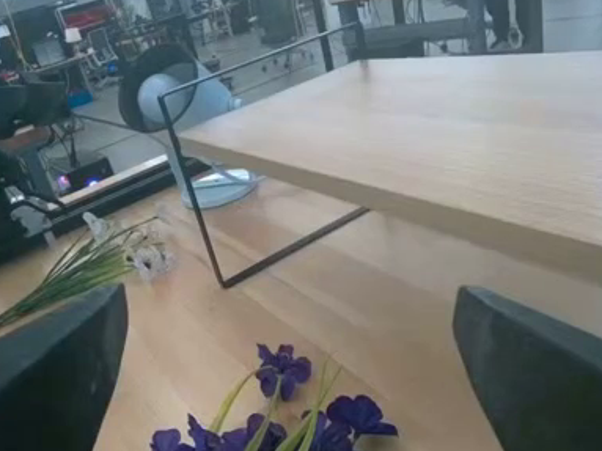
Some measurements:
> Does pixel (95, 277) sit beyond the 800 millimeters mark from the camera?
no
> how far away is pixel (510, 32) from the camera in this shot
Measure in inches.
120.5 inches
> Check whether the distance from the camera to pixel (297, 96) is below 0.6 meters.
yes
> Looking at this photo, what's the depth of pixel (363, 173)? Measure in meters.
0.238 meters
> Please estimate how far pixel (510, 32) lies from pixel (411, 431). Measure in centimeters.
324.6 centimeters
